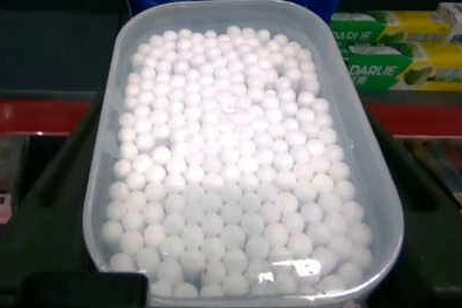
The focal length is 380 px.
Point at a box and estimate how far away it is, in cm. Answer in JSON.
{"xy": [409, 66], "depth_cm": 39.3}
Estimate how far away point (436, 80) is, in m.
0.412
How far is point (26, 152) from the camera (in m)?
0.806
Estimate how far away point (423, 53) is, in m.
0.396
